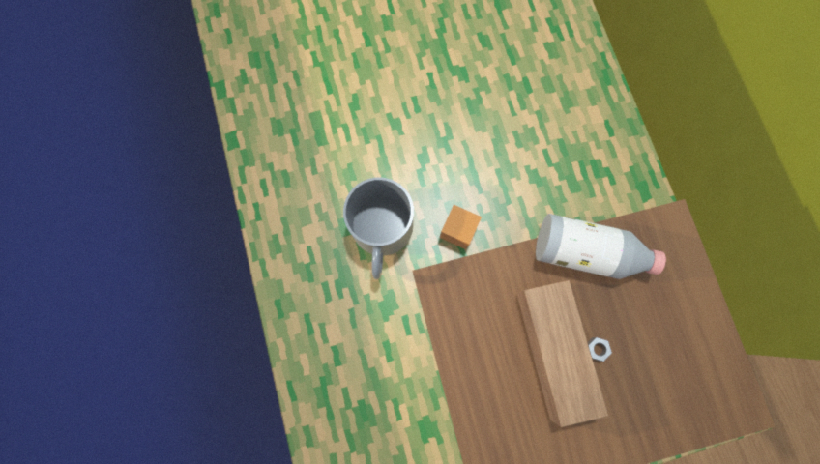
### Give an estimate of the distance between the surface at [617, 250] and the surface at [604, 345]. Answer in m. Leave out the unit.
0.12

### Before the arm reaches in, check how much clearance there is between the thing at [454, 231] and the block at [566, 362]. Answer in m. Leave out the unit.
0.09

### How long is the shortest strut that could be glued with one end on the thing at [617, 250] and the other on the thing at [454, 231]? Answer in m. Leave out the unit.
0.08

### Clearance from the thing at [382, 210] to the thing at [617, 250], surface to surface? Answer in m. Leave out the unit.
0.17

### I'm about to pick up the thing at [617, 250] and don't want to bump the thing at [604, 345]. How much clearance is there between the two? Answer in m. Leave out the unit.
0.08

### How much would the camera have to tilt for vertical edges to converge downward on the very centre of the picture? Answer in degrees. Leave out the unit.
12

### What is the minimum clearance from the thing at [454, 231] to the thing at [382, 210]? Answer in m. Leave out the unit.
0.04

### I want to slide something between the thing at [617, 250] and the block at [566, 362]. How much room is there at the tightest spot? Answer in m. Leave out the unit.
0.02

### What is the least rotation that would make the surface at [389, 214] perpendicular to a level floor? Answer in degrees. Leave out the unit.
90

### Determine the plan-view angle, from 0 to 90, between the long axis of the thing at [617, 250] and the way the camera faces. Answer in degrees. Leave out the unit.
76

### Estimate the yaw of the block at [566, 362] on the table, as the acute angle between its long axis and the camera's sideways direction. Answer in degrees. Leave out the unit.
78

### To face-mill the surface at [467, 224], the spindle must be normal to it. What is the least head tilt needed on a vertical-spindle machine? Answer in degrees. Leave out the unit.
0

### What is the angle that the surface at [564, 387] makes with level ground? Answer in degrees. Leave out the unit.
0

